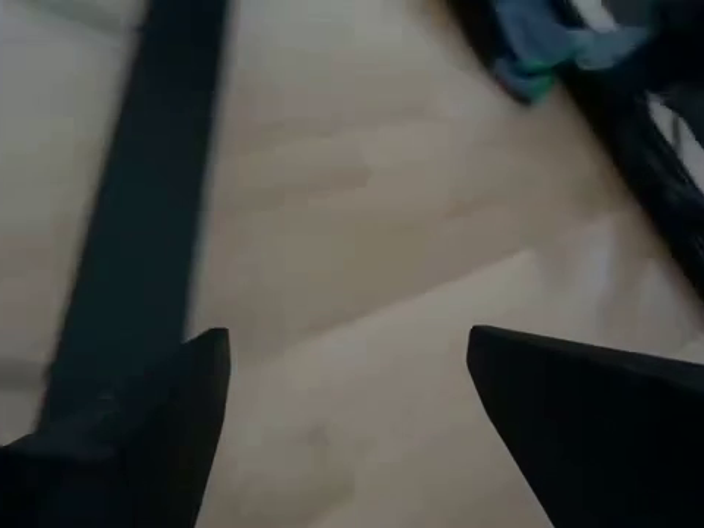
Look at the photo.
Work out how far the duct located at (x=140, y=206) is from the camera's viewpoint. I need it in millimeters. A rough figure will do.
approximately 255mm
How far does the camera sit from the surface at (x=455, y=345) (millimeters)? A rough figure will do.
approximately 326mm
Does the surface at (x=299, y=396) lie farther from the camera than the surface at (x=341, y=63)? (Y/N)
N
